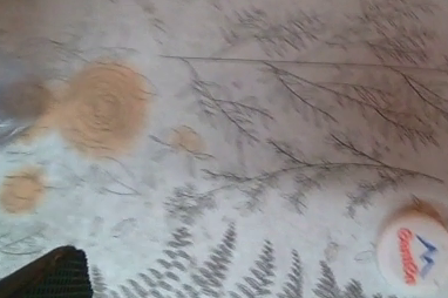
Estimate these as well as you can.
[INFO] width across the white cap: 31 mm
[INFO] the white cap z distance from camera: 177 mm
